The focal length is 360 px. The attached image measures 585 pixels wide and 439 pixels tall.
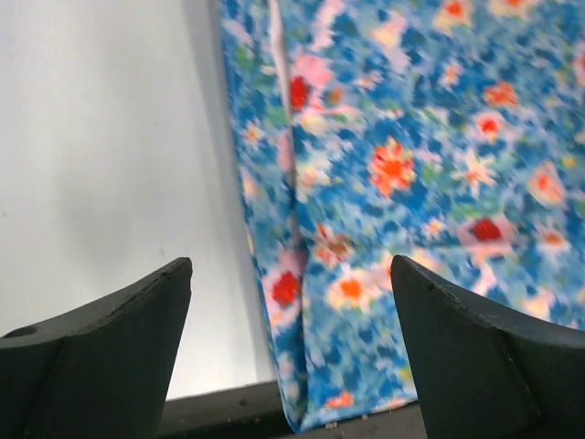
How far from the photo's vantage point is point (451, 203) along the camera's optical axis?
270 millimetres

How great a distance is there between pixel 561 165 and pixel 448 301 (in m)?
0.279

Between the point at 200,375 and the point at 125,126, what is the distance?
0.163m

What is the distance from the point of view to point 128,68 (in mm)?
204

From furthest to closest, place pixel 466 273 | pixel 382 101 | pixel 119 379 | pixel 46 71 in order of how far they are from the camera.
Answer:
pixel 466 273
pixel 382 101
pixel 46 71
pixel 119 379

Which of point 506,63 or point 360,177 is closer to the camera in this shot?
point 360,177

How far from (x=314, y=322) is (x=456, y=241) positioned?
0.129 m

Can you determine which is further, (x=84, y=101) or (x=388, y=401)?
(x=388, y=401)

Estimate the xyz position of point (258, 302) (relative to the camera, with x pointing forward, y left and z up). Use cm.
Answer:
(23.9, 2.5, -5.4)

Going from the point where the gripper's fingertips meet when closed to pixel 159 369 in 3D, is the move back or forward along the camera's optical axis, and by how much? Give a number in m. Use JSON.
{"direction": "back", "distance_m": 0.036}

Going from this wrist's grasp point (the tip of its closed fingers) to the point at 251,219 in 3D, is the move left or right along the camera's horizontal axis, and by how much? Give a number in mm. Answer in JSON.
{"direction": "left", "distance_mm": 24}

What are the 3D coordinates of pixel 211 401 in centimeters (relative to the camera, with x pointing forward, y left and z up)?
(23.9, 5.7, -12.1)

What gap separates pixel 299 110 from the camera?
0.753 feet

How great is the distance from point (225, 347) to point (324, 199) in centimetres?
11.8

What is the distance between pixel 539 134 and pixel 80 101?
321mm

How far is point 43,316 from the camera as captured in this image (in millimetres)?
203

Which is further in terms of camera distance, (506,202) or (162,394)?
(506,202)

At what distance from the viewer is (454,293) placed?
0.102 m

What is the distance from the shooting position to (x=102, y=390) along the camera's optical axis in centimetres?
8.1

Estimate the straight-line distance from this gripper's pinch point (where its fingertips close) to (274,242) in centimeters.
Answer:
7.7

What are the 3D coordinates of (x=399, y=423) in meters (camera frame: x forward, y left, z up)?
(0.281, -0.083, -0.160)

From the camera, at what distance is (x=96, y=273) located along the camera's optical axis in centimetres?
20.9

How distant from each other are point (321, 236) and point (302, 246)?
0.047 feet

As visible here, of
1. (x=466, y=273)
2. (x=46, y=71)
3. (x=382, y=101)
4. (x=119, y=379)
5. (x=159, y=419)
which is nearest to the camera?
(x=119, y=379)

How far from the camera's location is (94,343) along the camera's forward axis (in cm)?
7.7

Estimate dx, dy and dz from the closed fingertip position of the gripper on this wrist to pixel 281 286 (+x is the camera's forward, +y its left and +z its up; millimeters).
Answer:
(74, 7, -22)

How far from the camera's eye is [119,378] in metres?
0.088
